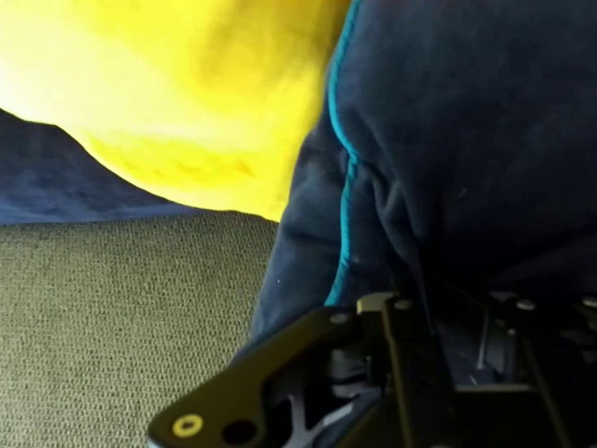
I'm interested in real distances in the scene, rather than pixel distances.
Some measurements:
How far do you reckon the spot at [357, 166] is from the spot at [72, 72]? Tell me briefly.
Close to 4.8 inches.
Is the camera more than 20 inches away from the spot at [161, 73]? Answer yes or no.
no
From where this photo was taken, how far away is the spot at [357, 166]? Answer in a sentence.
I'd say 5.3 inches.
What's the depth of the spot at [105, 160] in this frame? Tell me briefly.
9.4 inches.
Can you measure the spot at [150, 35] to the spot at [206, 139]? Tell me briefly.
2.0 inches
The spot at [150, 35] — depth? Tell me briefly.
6.5 inches.
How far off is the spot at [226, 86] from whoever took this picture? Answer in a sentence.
That's 7.0 inches.
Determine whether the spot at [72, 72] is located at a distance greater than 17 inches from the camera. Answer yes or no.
no
